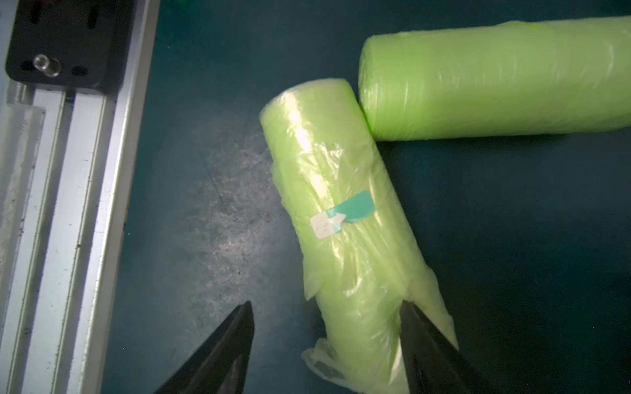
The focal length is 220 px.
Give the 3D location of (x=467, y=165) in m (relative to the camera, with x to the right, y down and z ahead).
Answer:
(0.096, -0.017, 0.143)

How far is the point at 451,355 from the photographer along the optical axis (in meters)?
0.066

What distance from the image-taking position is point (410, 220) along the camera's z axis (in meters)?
0.142

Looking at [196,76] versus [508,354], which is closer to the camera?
[508,354]

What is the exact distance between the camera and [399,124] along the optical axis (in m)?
0.115

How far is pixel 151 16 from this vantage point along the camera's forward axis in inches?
6.36

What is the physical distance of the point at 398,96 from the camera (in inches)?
4.26

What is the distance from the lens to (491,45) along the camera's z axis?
10.4cm

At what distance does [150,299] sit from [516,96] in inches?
9.32

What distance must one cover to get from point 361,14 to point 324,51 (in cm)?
3.6

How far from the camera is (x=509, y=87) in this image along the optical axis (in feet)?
0.343

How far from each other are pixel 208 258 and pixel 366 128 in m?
0.126

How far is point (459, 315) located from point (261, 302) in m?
0.124

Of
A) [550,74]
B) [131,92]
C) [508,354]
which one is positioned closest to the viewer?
[550,74]

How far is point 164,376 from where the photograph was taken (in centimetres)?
14.2

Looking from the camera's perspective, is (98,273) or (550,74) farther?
(98,273)

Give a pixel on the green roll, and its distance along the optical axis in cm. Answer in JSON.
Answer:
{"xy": [327, 153], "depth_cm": 9.9}

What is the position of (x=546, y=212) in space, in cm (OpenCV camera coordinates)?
(14.2, 1.1, 13.8)
